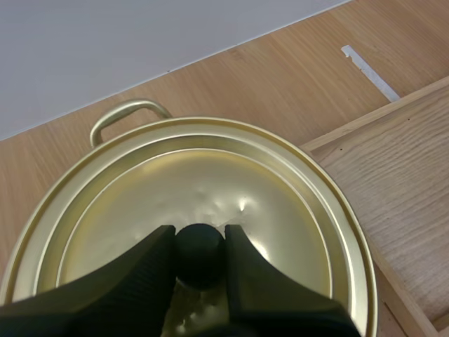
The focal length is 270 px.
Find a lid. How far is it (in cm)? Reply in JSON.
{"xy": [179, 172], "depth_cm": 16.5}
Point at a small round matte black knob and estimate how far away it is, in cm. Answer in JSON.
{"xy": [198, 242], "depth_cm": 11.3}
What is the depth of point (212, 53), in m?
0.30
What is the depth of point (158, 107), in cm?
17.0
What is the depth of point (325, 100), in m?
0.28
